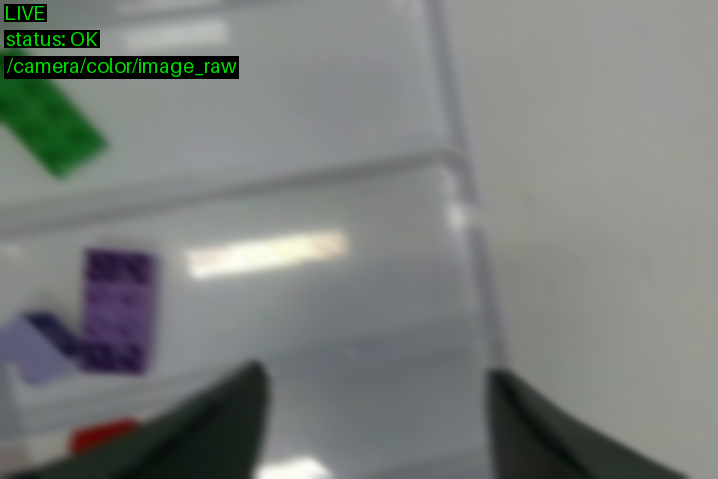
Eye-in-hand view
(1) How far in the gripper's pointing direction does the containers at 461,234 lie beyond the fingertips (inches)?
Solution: approximately 6.5 inches
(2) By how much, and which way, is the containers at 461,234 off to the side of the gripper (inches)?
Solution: 1.6 inches right
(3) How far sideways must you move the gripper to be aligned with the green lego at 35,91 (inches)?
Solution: 7.2 inches left
